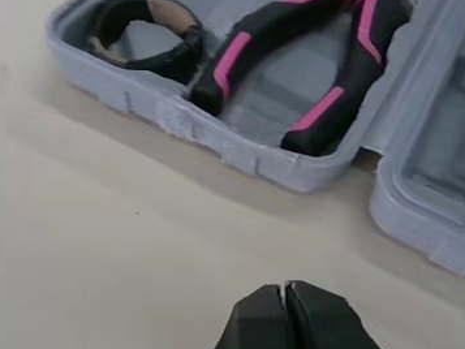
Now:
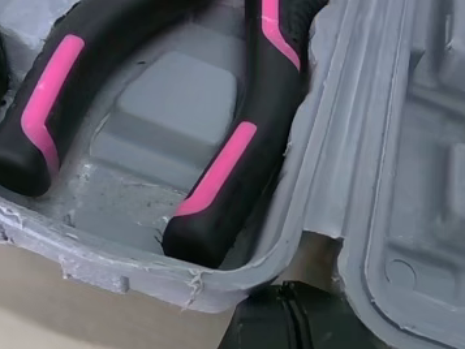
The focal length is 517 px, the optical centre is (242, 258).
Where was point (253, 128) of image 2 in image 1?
[341, 90]
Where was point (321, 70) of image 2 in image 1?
[392, 63]
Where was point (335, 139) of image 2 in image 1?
[392, 102]
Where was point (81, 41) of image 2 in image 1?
[248, 35]
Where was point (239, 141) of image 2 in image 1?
[332, 95]
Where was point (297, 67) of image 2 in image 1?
[378, 60]
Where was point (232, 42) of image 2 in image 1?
[339, 44]
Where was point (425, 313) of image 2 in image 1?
[429, 199]
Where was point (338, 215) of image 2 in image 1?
[383, 142]
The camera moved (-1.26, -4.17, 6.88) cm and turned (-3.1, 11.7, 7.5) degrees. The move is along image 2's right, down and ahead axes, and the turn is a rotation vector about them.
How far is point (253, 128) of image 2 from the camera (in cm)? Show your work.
Match in image 1: (341, 90)
Lens distortion: small
Corrected for the turn = (341, 90) rotated by (3.1, -11.7, -7.5) degrees = (211, 56)
Parallax in y = 56 − 128 = -72 px
Pixels from centre = 56 − 258 = -202 px
Depth = (focal length × move down − pixels from centre × move ahead) / parallax = (517 × (-4.17) − (-202) × 6.88) / (-72) = (-2155.89 − (-1389.76)) / (-72) = -766.13 / (-72) = 10.6 cm
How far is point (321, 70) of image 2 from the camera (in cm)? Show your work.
Match in image 1: (392, 63)
Lens distortion: small
Corrected for the turn = (392, 63) rotated by (3.1, -11.7, -7.5) degrees = (257, 26)
Parallax in x = 257 − 321 = -64 px
Pixels from centre = 257 − 242 = 15 px
Depth = (focal length × move right − pixels from centre × move ahead) / parallax = (517 × (-1.26) − 15 × 6.88) / (-64) = (-651.42 − 103.2) / (-64) = -754.62 / (-64) = 11.8 cm
